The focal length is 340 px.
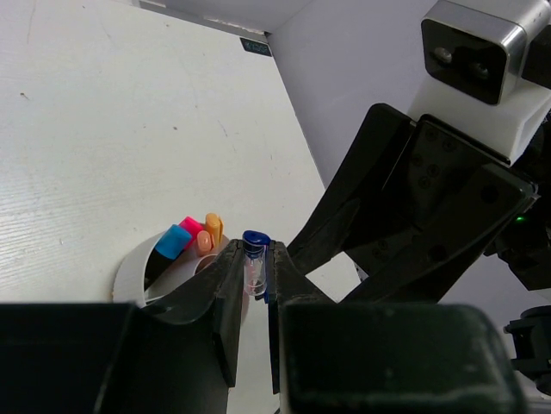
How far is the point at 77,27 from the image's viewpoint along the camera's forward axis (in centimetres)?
46.7

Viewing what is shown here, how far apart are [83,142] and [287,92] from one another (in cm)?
61.0

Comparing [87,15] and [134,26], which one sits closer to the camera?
[87,15]

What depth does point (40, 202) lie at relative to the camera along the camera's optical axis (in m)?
0.372

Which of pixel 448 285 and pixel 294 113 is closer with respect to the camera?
pixel 448 285

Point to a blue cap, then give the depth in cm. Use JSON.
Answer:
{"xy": [254, 241], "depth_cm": 14.2}

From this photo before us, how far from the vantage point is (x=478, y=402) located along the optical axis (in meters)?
0.029

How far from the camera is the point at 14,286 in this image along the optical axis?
0.334 meters

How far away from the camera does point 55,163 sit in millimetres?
396

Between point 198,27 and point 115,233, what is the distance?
1.514 ft

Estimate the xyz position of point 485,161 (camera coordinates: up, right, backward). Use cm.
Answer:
(2.2, 10.0, -15.4)

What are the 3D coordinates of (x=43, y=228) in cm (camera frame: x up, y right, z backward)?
(-2.0, -24.8, -36.8)

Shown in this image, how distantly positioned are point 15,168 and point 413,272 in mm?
408

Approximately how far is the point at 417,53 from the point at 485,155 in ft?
2.244

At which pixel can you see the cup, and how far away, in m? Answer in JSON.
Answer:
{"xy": [131, 274], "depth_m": 0.357}

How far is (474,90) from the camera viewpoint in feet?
0.499

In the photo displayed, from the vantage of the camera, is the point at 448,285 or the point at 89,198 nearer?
the point at 448,285

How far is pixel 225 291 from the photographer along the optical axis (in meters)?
0.090

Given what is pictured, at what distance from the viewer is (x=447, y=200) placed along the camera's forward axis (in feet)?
0.558
